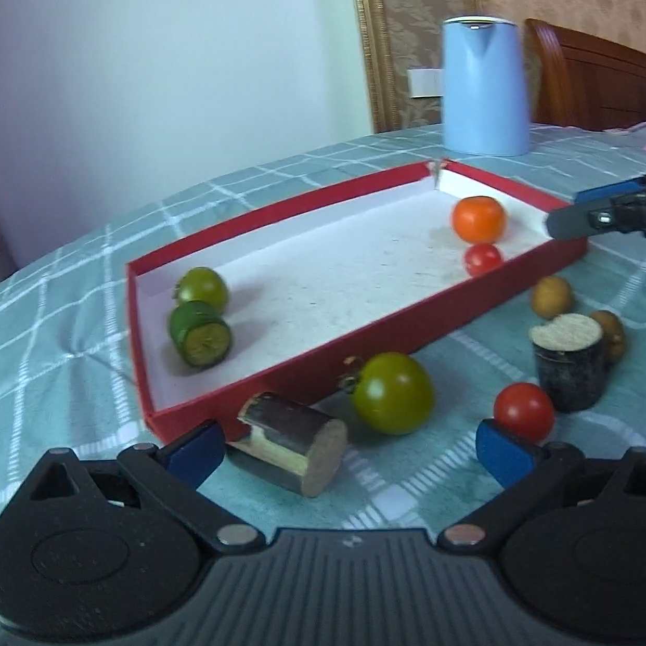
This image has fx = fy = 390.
**Could you tell me the width of the green tomato seen at 392,398? (in cm)**
3.3 cm

**Distance of the orange seen at 479,219 from the lens? (in cm)**
27.1 cm

**In terms of distance to the camera, which is greater: the green tomato seen at 392,398 or the red tray seen at 352,268?**
The red tray

